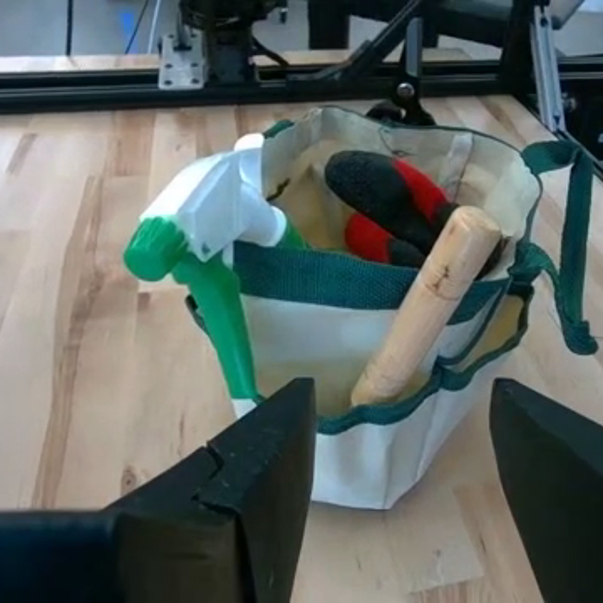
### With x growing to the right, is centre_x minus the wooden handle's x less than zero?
yes

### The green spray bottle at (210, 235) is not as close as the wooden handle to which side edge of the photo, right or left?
right

